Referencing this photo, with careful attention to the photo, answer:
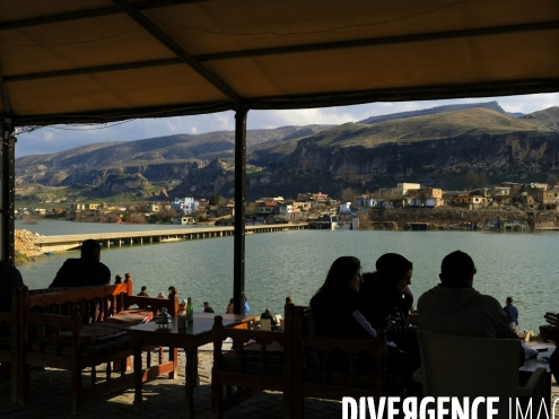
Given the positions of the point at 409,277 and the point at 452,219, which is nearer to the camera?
the point at 409,277

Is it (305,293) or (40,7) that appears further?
(305,293)

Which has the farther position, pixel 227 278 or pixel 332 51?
pixel 227 278

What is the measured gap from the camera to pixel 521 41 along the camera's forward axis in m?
4.57

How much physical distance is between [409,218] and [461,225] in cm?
699

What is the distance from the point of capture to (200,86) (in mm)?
6076

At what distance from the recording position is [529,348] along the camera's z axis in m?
3.17

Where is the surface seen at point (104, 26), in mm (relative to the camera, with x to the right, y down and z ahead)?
(-1594, -1668, 5081)

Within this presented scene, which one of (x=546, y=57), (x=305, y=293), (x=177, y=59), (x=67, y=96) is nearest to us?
(x=546, y=57)

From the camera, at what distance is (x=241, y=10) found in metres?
4.65

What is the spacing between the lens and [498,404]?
8.25 ft

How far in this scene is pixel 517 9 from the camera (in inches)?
166

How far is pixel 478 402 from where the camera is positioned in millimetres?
2556

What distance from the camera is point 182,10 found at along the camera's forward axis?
4.78 meters

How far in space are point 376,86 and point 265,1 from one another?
1681 millimetres

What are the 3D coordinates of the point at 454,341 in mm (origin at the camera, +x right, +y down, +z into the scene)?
(811, 612, 2540)

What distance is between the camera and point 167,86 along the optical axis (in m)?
6.15

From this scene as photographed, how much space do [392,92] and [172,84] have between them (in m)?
2.38

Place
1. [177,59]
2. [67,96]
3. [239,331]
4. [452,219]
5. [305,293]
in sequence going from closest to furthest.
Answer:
[239,331] → [177,59] → [67,96] → [305,293] → [452,219]

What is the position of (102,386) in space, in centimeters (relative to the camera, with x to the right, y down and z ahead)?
(-130, 130, 412)

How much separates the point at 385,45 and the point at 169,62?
2.16 metres

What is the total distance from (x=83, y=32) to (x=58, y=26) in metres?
0.22

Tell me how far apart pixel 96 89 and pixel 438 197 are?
7518cm
